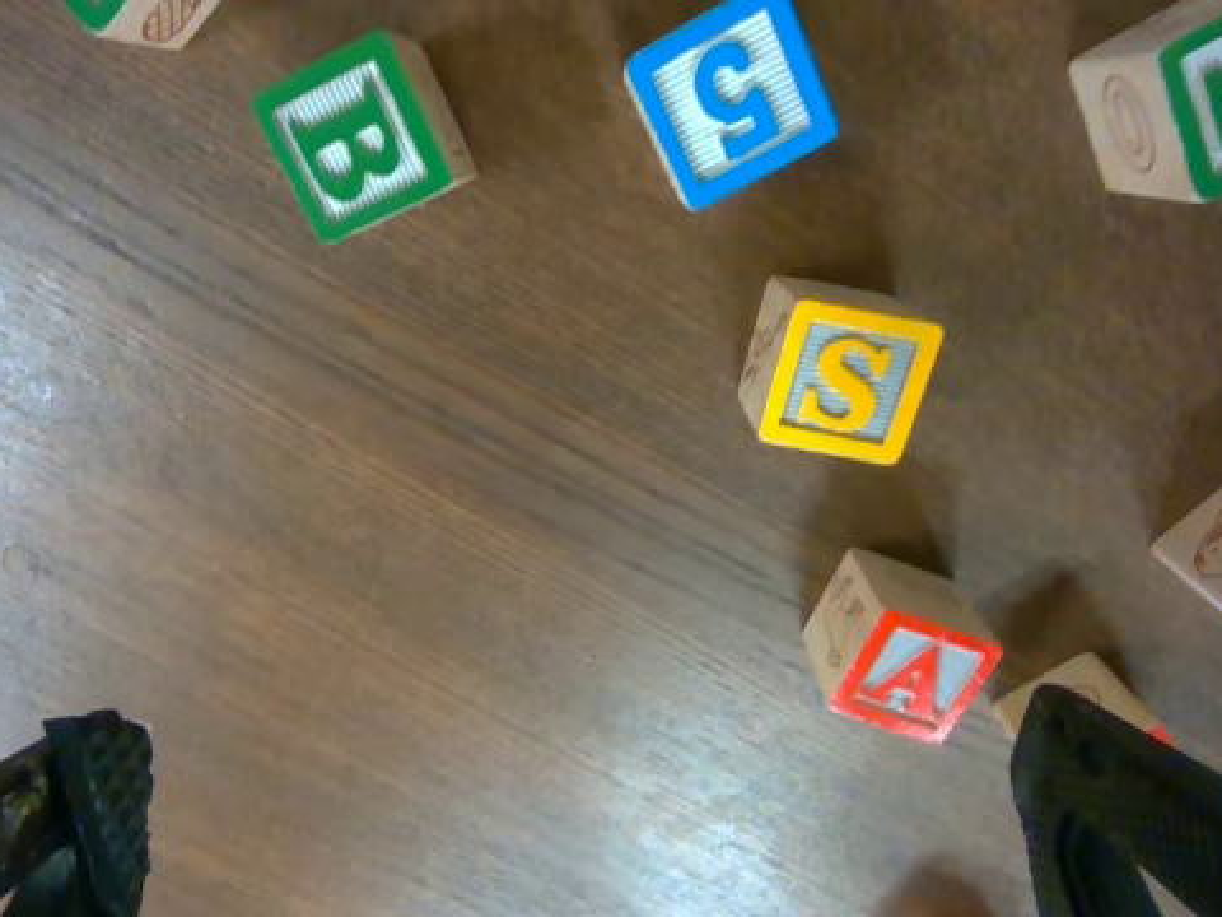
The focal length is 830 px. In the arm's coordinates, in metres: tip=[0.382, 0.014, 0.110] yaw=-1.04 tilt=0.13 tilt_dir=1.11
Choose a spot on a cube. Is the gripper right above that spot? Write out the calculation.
Cube: pixel (1220, 90)
Going straight down, the gripper lands at: (587, 435)
Error right in the picture ≈ 0.109 m
Error up in the picture ≈ 0.077 m
Picture right, in the arm's axes = (cos(yaw), sin(yaw)) = (cos(-1.04), sin(-1.04)) = (0.506, -0.862)
Picture up, in the arm's axes = (-sin(yaw), cos(yaw)) = (0.862, 0.506)
Move = error right × picture right + error up × picture up = 0.109 × (0.506, -0.862) + 0.077 × (0.862, 0.506) = (0.122, -0.055) m
New position = tip + move = (0.382, 0.014) + (0.122, -0.055) = (0.504, -0.041) m
Length of the move = √(0.122² + (-0.055)²) = 0.134 m
Lined up (within 0.02 m)? 0.134 ≥ 0.02, so no
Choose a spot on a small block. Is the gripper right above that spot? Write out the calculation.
Small block: pixel (841, 357)
Going straight down, the gripper lands at: (587, 435)
Error right in the picture ≈ 0.050 m
Error up in the picture ≈ 0.028 m
Picture right, in the arm's axes = (cos(yaw), sin(yaw)) = (cos(-1.04), sin(-1.04)) = (0.506, -0.862)
Picture up, in the arm's axes = (-sin(yaw), cos(yaw)) = (0.862, 0.506)
Move = error right × picture right + error up × picture up = 0.050 × (0.506, -0.862) + 0.028 × (0.862, 0.506) = (0.049, -0.029) m
New position = tip + move = (0.382, 0.014) + (0.049, -0.029) = (0.431, -0.015) m
Length of the move = √(0.049² + (-0.029)²) = 0.057 m
Lined up (within 0.02 m)? 0.057 ≥ 0.02, so no
